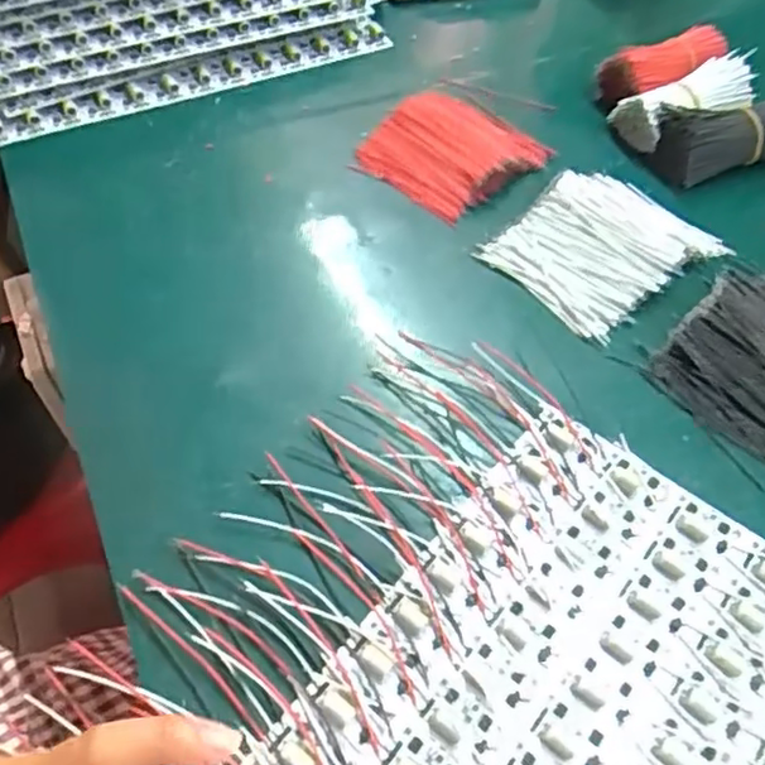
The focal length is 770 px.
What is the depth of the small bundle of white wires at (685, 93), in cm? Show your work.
Edge pixels: (606, 120), (754, 51)
True size ≈ 10.5 cm
Size in pixels = sqrt((754 - 606)^2 + (120 - 51)^2) = 163 px
Distance = focal length * true size / size in pixels = 770 * 10.5 / 163 = 49.6 cm
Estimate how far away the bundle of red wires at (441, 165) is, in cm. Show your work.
Edge pixels: (355, 158), (552, 152)
True size ≈ 12.3 cm
Size in pixels = sqrt((552 - 355)^2 + (158 - 152)^2) = 197 px
Distance = focal length * true size / size in pixels = 770 * 12.3 / 197 = 48.1 cm
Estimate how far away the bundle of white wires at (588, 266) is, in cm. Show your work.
Edge pixels: (473, 256), (733, 252)
True size ≈ 14.6 cm
Size in pixels = sqrt((733 - 473)^2 + (256 - 252)^2) = 260 px
Distance = focal length * true size / size in pixels = 770 * 14.6 / 260 = 43.2 cm
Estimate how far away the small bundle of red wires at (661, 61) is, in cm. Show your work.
Edge pixels: (596, 88), (723, 34)
True size ≈ 9.3 cm
Size in pixels = sqrt((723 - 596)^2 + (88 - 34)^2) = 138 px
Distance = focal length * true size / size in pixels = 770 * 9.3 / 138 = 51.9 cm
